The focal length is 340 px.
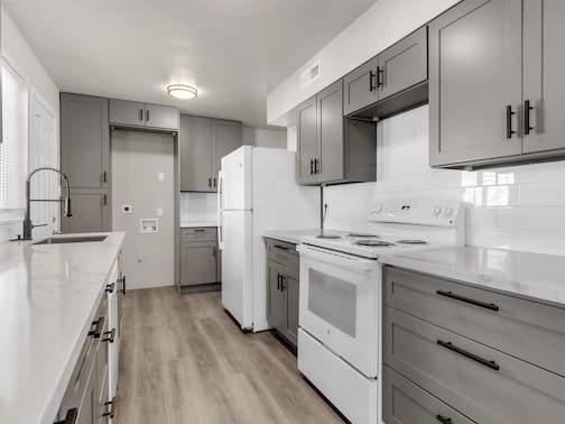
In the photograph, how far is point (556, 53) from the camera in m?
1.26

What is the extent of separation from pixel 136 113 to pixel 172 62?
4.92ft

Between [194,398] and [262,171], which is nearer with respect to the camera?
[194,398]

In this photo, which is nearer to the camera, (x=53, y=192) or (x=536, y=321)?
(x=536, y=321)

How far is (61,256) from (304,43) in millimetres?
2301

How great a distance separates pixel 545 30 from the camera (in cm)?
129

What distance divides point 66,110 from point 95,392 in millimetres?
3960

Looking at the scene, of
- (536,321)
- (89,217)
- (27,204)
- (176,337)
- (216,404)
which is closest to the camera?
(536,321)

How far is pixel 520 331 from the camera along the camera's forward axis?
1.11m

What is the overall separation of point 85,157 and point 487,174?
423 cm

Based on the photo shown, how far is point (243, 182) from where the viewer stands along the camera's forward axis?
10.4 feet

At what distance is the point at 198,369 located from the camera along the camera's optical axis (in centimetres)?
255

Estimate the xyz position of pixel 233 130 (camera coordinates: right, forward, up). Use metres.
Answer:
(-0.72, 5.15, 1.22)

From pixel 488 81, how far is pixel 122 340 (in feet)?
10.8

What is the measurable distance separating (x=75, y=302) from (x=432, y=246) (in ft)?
5.48

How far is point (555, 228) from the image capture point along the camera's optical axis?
1.52 metres

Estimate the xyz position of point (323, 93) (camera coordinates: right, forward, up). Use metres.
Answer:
(0.35, 2.84, 0.99)

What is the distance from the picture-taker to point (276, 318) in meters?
3.02

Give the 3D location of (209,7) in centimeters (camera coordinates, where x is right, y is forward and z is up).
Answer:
(-49, 231, 139)

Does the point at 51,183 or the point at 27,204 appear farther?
the point at 51,183

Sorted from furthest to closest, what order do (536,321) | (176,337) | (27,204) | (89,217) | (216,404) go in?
(89,217)
(176,337)
(27,204)
(216,404)
(536,321)

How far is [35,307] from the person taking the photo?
0.92 m

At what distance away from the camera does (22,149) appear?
9.59 feet
